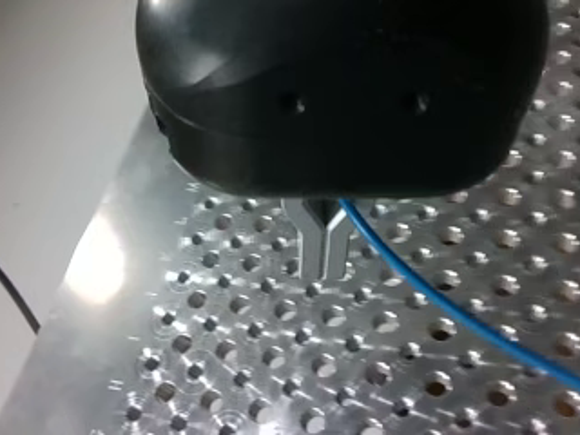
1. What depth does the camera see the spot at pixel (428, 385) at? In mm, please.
190mm
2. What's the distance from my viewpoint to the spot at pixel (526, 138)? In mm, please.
236mm
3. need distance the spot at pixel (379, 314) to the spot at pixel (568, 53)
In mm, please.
153mm
